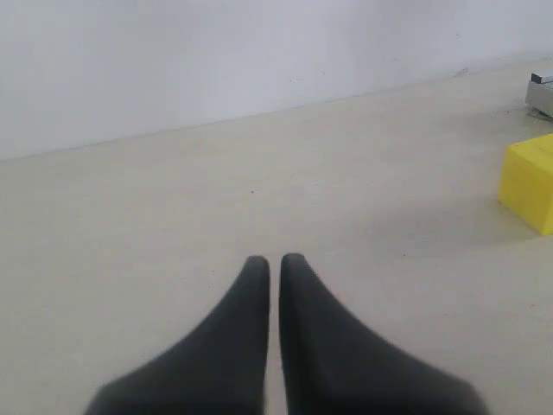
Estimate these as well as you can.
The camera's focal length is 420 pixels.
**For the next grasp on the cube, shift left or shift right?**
right

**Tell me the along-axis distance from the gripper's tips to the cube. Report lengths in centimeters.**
approximately 24.4 cm

